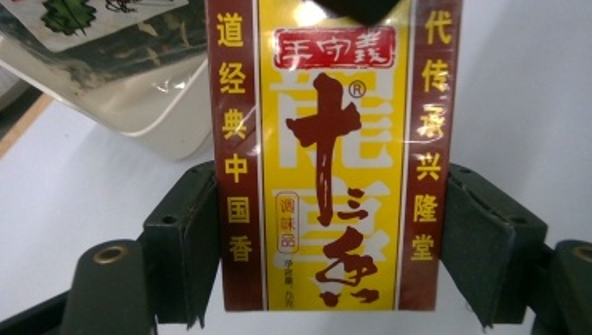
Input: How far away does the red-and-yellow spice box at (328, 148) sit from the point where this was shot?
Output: 3.1 in
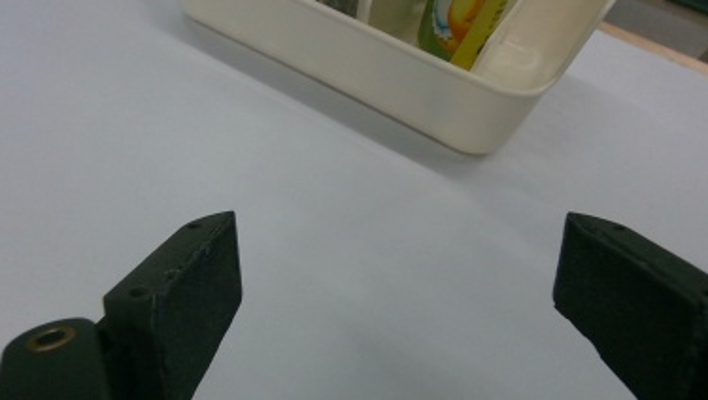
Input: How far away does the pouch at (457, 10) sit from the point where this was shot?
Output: 7.2 in
